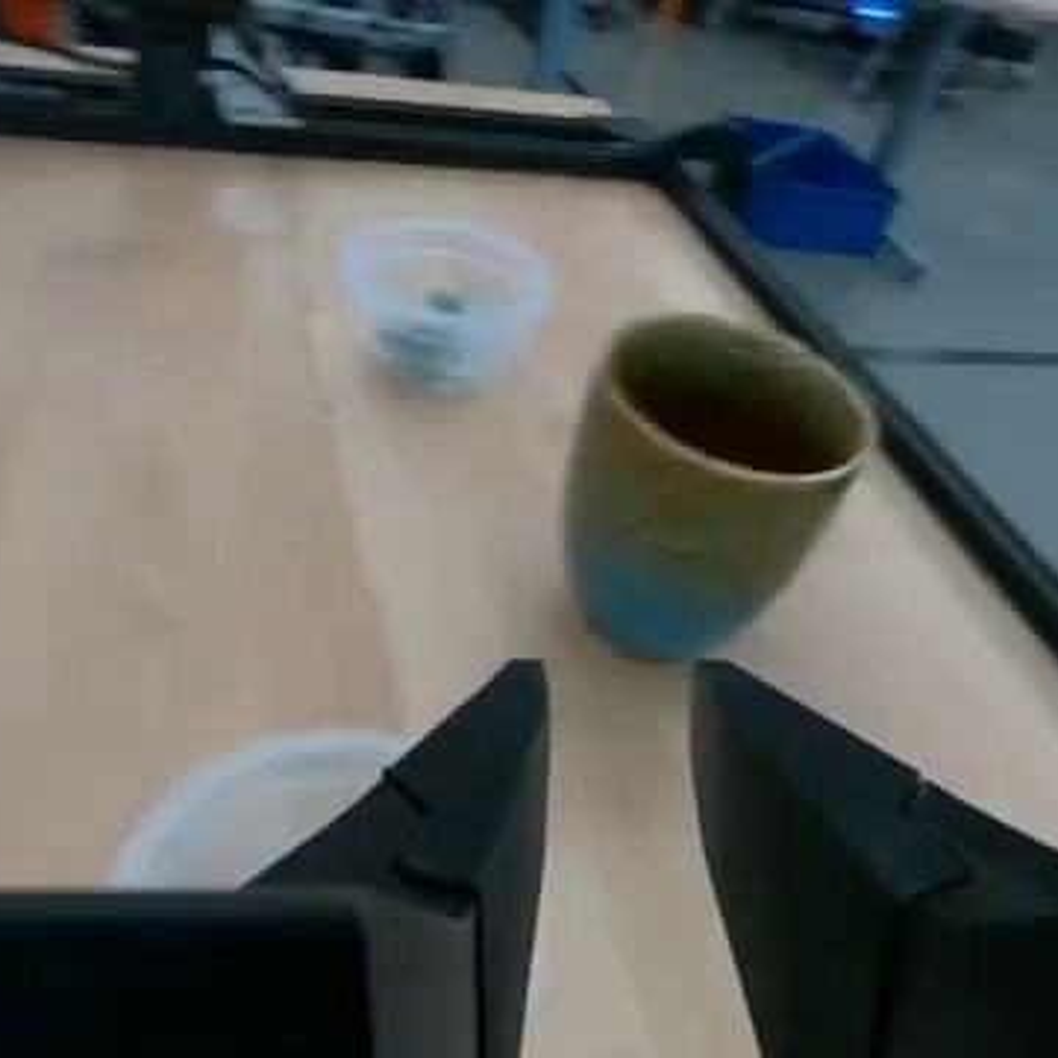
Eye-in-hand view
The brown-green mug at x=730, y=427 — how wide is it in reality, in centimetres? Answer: 8.9 cm
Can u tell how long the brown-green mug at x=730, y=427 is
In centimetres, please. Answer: 13.3 cm
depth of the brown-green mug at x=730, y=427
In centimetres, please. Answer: 38.7 cm
